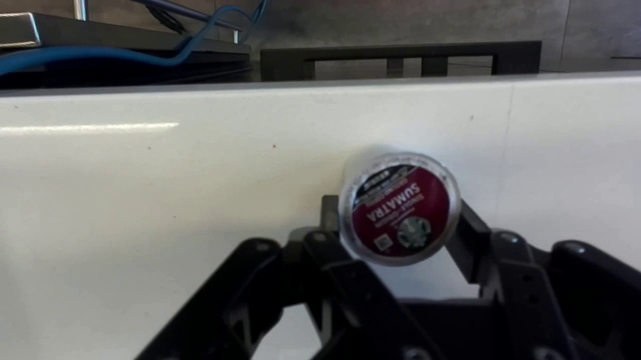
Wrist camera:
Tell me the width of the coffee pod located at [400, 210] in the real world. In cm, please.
Roughly 4.9 cm.
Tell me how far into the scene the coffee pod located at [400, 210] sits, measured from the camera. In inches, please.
Roughly 6.0 in.
